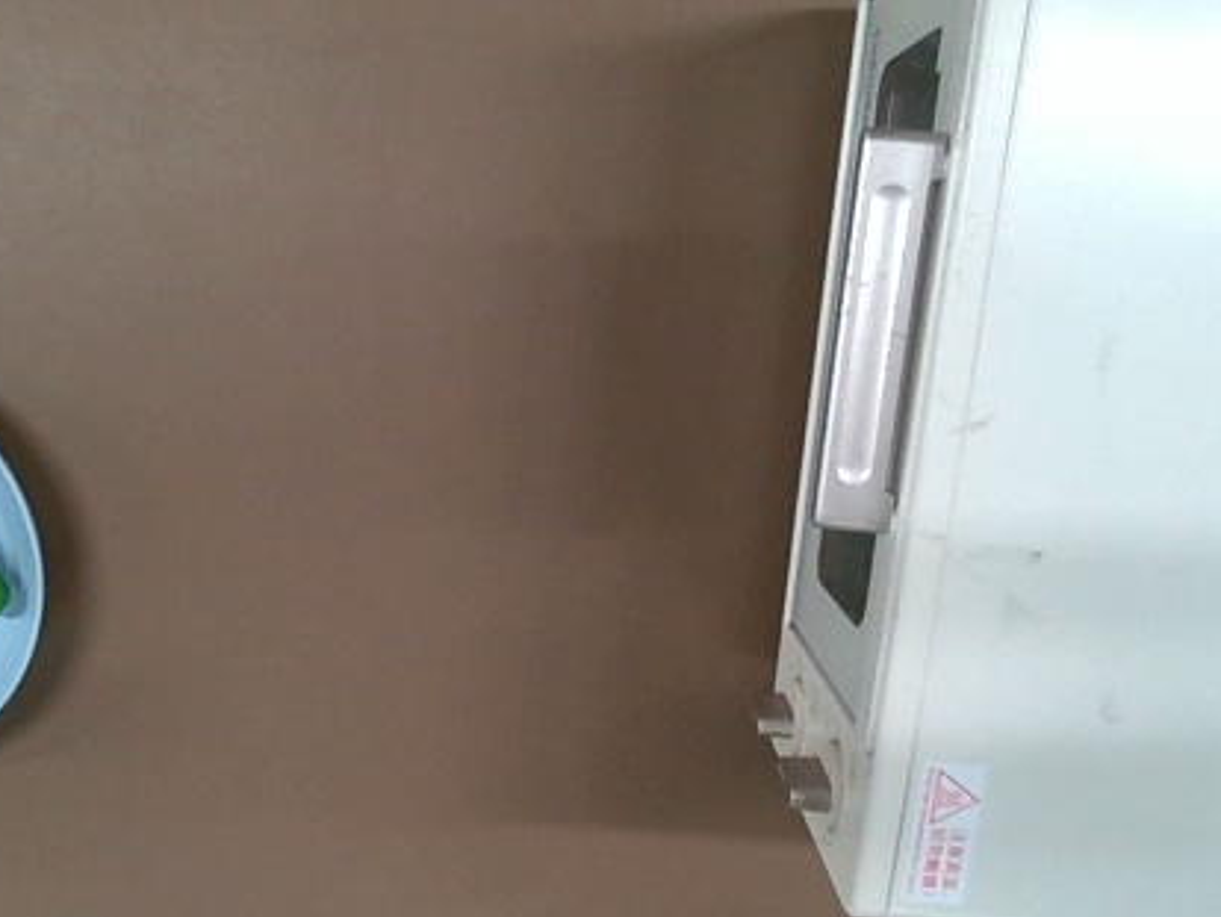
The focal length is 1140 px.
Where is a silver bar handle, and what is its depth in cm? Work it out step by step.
Location: (898, 169)
Endpoints: (846, 530), (905, 133)
Apparent size = sqrt((905 - 846)^2 + (530 - 133)^2) = 401 px
Actual size ≈ 13.3 cm
Depth = focal length * actual size / apparent size = 1140 * 13.3 / 401 = 37.8 cm
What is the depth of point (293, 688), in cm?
61.2
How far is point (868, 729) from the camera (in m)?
0.407
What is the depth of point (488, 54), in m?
0.536
